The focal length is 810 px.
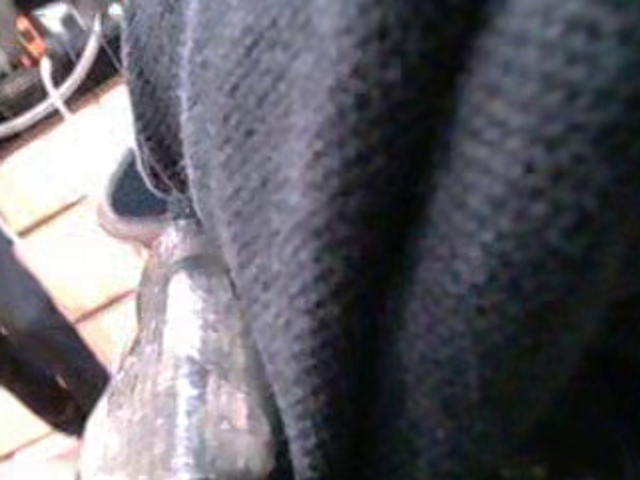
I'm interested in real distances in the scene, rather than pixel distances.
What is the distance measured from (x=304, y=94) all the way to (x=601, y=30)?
0.064 ft

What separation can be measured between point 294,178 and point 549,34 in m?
0.019

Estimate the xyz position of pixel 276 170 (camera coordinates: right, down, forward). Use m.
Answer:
(-0.003, -0.005, 0.056)

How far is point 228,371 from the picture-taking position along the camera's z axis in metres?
0.062

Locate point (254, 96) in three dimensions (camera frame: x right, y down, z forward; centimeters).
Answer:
(-0.5, -1.0, 5.8)

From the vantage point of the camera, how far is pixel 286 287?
5.5 centimetres

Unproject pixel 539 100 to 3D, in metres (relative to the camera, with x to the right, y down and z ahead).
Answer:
(0.015, -0.009, 0.056)

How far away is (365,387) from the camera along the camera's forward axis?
5.6cm

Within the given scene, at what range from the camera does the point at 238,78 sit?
0.059 metres

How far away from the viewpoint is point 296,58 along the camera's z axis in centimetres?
5.6

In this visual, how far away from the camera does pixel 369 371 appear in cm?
5.5

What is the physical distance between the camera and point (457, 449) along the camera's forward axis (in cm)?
5.5

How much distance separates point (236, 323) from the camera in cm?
6.5

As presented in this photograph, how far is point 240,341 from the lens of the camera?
2.52 inches
